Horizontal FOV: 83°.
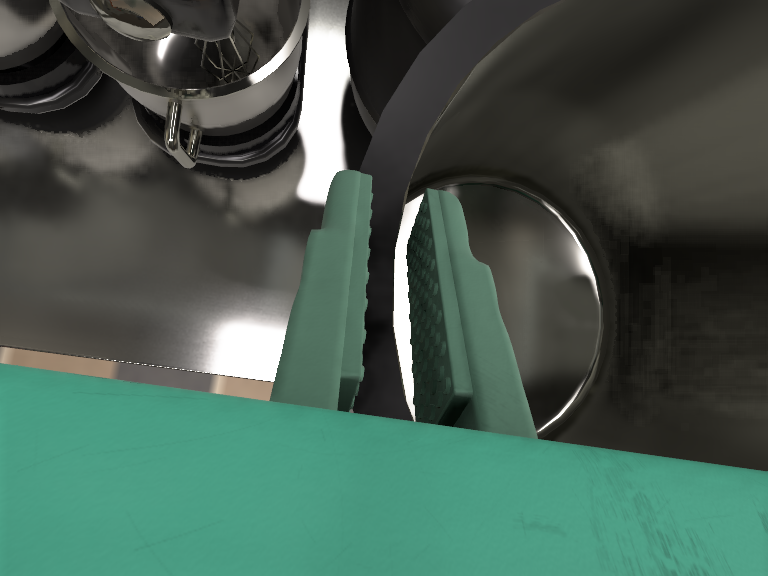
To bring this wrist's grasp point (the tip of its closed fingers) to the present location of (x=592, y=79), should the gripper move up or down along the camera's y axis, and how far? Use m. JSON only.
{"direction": "up", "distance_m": 0.070}

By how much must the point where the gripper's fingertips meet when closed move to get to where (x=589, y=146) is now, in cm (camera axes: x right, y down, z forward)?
(13.0, -5.8, 13.9)

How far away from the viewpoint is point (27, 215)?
0.539 m

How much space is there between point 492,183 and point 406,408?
28.0 cm

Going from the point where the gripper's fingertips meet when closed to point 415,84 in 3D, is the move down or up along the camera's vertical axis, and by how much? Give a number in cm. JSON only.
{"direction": "up", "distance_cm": 2.9}

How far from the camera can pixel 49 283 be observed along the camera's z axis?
0.538 metres

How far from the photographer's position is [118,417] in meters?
0.043

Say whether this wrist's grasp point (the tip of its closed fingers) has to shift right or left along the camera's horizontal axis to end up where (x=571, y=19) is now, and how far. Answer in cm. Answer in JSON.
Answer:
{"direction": "right", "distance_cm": 6.7}

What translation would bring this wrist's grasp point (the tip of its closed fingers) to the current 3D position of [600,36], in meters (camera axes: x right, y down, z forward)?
(0.088, -0.071, 0.039)

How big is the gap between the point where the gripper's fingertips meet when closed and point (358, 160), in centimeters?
49.7

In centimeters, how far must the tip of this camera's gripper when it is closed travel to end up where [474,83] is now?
5.9

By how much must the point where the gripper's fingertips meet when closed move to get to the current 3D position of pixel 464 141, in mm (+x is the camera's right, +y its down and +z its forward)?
(48, -57, 127)

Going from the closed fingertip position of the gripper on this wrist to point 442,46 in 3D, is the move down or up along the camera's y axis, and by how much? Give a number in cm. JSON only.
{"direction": "up", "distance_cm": 4.2}

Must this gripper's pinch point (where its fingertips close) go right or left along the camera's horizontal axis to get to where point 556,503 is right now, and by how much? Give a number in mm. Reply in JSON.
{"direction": "right", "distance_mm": 17}

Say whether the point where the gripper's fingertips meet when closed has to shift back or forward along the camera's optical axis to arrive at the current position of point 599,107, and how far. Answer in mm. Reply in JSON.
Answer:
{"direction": "forward", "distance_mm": 99}

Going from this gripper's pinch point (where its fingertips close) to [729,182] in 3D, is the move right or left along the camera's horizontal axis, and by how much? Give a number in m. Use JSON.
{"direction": "right", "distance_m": 0.187}

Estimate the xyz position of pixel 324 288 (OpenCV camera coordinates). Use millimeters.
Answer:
(-11, 0, 82)

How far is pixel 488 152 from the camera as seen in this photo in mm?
309

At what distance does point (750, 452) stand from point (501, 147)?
0.733 ft

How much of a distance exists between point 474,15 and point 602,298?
0.973 ft
